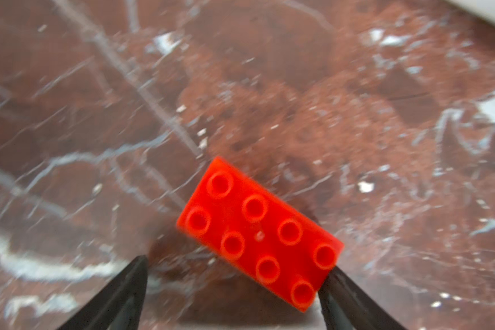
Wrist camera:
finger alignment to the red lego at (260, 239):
0.5 inches to the right, then 1.0 inches up.
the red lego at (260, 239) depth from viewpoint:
3.0 inches.
